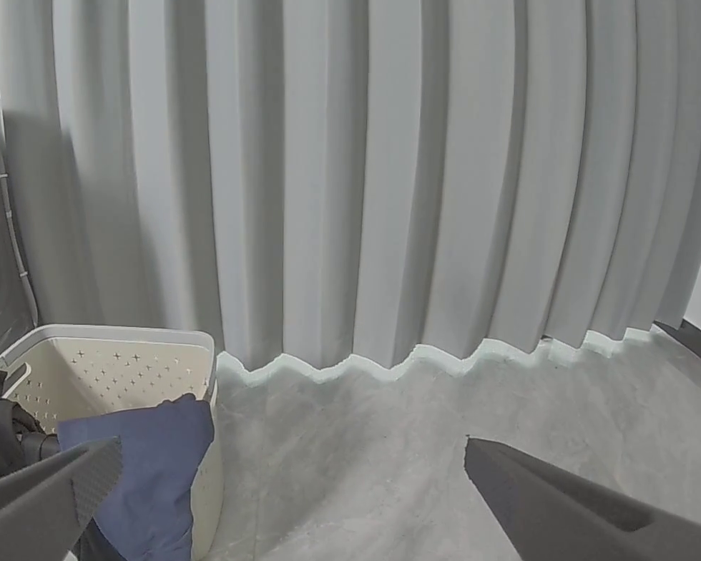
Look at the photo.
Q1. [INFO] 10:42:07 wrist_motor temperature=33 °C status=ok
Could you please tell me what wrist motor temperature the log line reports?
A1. The log line reports a wrist motor temperature of 33 °C.

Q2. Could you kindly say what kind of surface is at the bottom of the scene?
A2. It is a smooth, light grey floor with a faint marbled pattern.

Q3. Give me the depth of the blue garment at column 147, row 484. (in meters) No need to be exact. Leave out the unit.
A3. 0.35

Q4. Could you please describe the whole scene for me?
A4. A long grey curtain hangs in folds across the background, with light showing along its bottom edge. At the left is a cream plastic basket with dark items in it and a navy blue cloth draped over its side. Two dark gripper fingers reach in from the lower corners over a grey floor.

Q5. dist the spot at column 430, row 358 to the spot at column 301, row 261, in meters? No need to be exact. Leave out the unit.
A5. 0.52

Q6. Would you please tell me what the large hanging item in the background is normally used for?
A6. It is normally used to cover a window or doorway and block light or give privacy.

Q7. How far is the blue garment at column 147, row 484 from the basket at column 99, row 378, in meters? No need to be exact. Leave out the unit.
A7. 0.38

